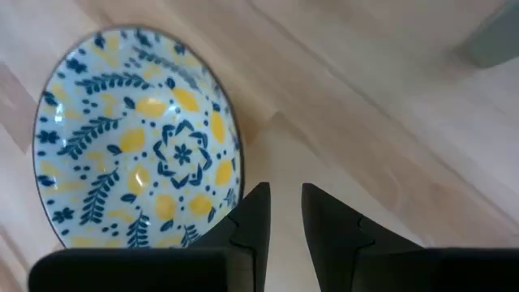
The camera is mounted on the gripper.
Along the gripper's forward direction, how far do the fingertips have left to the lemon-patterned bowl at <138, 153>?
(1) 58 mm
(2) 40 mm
(1)
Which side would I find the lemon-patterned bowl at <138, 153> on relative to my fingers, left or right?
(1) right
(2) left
(2)
